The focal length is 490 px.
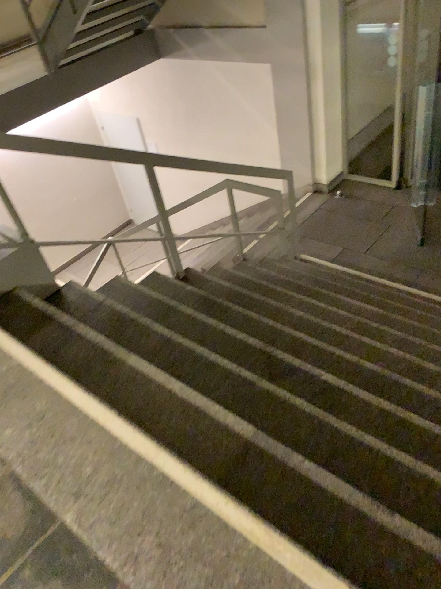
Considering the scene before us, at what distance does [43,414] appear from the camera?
1.67m

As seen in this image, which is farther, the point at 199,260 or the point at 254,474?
the point at 199,260

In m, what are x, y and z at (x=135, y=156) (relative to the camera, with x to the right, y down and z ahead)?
(-0.49, -0.76, 2.82)

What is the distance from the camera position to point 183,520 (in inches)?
51.4

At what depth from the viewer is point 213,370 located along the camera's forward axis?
2.14 meters

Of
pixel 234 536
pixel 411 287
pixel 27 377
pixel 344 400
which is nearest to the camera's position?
pixel 234 536

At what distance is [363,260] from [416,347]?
211 centimetres

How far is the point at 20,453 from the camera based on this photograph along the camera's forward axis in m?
1.56

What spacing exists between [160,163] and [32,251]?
89 centimetres

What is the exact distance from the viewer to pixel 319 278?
3877 millimetres

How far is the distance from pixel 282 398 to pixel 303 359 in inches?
18.4

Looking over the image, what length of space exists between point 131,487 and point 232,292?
1905 millimetres

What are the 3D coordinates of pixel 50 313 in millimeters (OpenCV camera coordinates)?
(-821, 120, 2371)

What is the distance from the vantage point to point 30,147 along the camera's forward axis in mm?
2402

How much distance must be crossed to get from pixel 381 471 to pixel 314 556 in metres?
0.50

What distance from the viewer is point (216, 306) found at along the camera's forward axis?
9.50 ft

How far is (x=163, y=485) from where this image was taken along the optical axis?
139 cm

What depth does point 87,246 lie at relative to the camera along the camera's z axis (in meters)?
2.84

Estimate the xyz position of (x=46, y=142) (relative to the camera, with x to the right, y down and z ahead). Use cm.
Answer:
(-88, -74, 247)

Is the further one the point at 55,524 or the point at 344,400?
the point at 344,400

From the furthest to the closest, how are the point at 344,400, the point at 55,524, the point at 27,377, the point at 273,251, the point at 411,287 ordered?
the point at 273,251 → the point at 411,287 → the point at 344,400 → the point at 27,377 → the point at 55,524

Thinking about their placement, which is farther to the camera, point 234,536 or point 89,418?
point 89,418

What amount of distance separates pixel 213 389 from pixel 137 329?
59cm
